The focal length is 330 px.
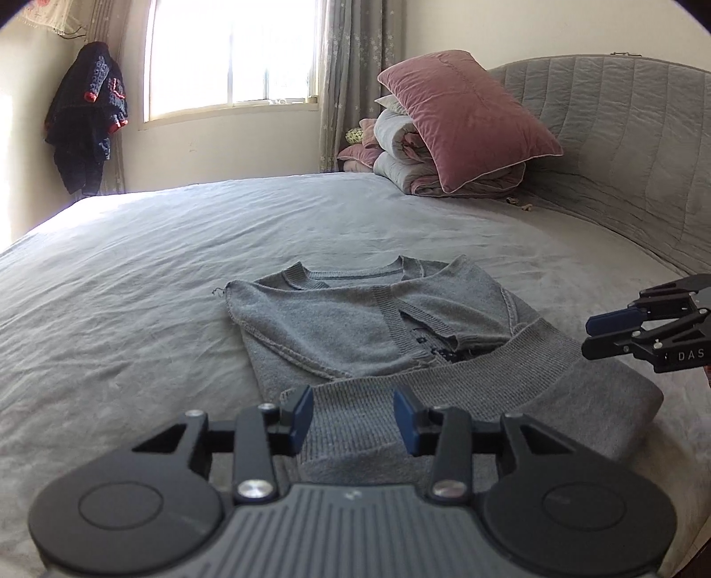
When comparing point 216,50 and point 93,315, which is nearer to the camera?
point 93,315

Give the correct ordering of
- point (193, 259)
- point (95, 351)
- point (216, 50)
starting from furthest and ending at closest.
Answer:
point (216, 50) → point (193, 259) → point (95, 351)

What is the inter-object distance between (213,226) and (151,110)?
2.262 meters

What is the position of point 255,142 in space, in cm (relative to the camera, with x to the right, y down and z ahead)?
(-74.7, -130.5, 222.4)

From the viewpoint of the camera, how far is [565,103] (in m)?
0.864

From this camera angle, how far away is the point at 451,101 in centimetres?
84.4

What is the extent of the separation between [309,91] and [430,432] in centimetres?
282.6

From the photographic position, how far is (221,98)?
2.068 metres

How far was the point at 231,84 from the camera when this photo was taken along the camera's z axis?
202.5 cm

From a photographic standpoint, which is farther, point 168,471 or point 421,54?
point 421,54

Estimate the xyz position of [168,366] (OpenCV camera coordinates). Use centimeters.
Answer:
(-16.6, 4.9, 26.3)

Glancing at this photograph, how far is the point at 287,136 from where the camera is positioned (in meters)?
2.270

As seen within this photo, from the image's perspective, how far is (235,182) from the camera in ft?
4.424

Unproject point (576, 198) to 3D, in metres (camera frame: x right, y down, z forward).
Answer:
(0.754, -0.384, 0.882)

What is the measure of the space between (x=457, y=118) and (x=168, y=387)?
992 mm

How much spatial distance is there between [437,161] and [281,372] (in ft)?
2.889

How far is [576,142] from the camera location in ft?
2.728

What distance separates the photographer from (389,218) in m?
0.738

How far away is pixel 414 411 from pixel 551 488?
5.7 cm

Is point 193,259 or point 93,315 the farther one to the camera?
point 193,259

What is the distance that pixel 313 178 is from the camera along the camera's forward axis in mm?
1344

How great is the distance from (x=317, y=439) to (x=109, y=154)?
249.6 centimetres

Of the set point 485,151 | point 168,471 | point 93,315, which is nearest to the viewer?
point 168,471
